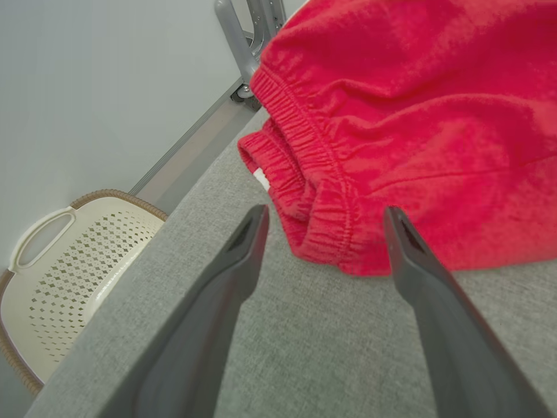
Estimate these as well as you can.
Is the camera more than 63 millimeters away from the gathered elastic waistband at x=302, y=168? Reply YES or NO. YES
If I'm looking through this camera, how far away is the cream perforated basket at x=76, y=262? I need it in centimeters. I'd say 50 centimeters.
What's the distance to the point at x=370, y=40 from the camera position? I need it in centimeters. That's 13 centimeters.
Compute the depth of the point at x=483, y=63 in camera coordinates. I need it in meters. Roughly 0.11 meters from the viewpoint.
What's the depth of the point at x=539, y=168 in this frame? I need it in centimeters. Roughly 10 centimeters from the viewpoint.
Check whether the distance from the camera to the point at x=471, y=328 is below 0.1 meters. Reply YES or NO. YES
